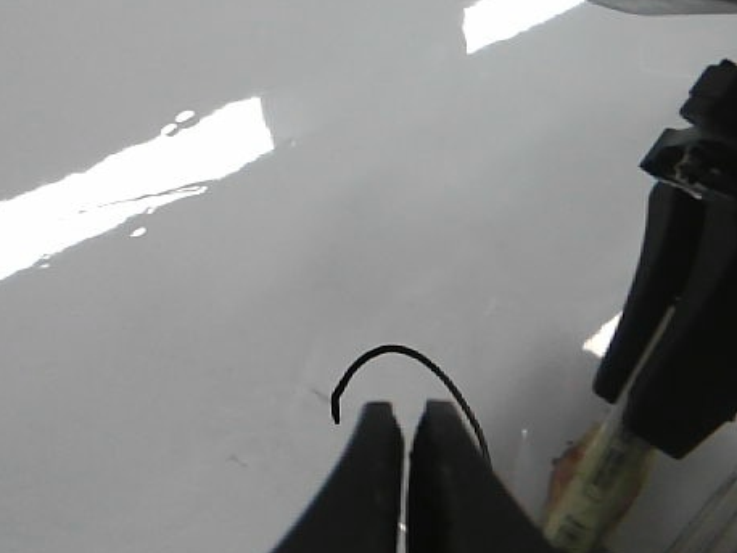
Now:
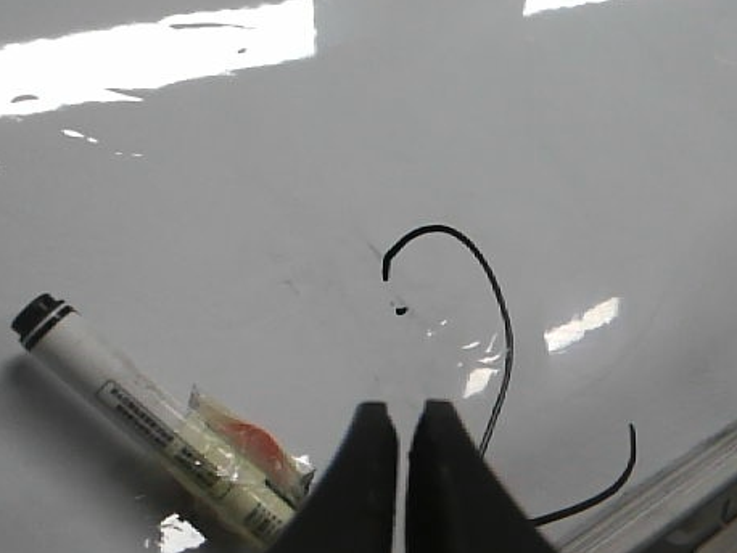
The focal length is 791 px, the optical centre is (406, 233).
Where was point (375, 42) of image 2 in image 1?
[275, 176]
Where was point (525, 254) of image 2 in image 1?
[480, 349]
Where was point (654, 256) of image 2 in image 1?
[615, 310]
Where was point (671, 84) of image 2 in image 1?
[590, 129]
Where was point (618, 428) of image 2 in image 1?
hidden
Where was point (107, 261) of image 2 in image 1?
[30, 494]
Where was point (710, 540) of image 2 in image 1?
out of view
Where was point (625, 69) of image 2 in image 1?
[539, 128]
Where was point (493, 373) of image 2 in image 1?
hidden
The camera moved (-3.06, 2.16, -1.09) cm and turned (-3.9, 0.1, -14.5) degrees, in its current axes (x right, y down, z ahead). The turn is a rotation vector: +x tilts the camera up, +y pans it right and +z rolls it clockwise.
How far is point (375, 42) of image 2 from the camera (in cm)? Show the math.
In image 1: (275, 176)
Lens distortion: small
Without the rotation = (275, 176) rotated by (3.9, -0.1, 14.5) degrees = (298, 91)
Parallax in x = 298 − 375 = -77 px
Pixels from centre = 298 − 406 = -108 px
Depth = (focal length × move right − pixels from centre × move ahead) ÷ parallax = (791 × (-3.06) − (-108) × (-1.09)) ÷ (-77) = (-2420.46 − 117.72) ÷ (-77) = -2538.18 ÷ (-77) = 33.0 cm
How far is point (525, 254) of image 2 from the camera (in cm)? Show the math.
In image 1: (480, 349)
Lens distortion: small
Without the rotation = (480, 349) rotated by (3.9, -0.1, 14.5) degrees = (454, 309)
Parallax in x = 454 − 525 = -71 px
Pixels from centre = 454 − 406 = 48 px
Depth = (focal length × move right − pixels from centre × move ahead) ÷ parallax = (791 × (-3.06) − 48 × (-1.09)) ÷ (-71) = (-2420.46 − (-52.32)) ÷ (-71) = -2368.14 ÷ (-71) = 33.4 cm
